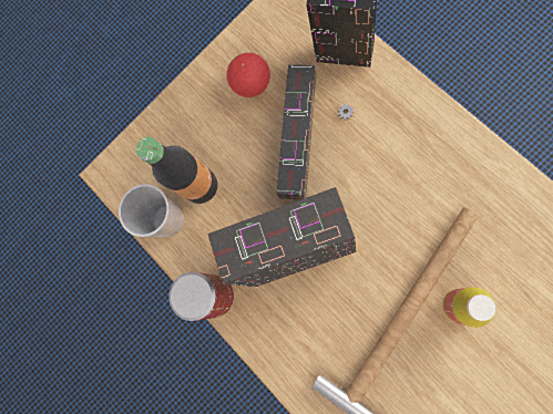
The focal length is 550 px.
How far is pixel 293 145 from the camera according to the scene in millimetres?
840

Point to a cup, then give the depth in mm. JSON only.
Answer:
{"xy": [150, 213], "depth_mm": 873}

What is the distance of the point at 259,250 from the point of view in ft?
2.109

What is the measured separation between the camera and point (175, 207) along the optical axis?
832mm

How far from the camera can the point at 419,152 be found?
0.847 meters

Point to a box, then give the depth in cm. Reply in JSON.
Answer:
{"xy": [342, 21], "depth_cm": 74.7}

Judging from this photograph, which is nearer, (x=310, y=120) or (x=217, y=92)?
(x=310, y=120)

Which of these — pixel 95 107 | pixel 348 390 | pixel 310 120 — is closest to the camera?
pixel 348 390

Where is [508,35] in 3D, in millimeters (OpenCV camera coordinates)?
(703, -521, 1693)

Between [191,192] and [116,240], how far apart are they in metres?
1.059

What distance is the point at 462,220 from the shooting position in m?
0.797

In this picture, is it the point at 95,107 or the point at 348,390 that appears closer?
the point at 348,390

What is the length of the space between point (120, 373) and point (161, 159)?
122.2 cm

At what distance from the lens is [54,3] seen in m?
1.956

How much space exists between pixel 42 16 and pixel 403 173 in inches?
65.32

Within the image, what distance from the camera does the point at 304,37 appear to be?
90.6cm

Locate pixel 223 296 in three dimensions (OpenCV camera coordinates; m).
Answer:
(-0.076, 0.128, 0.781)

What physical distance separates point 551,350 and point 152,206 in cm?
61.8

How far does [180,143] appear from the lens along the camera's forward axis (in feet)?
2.979
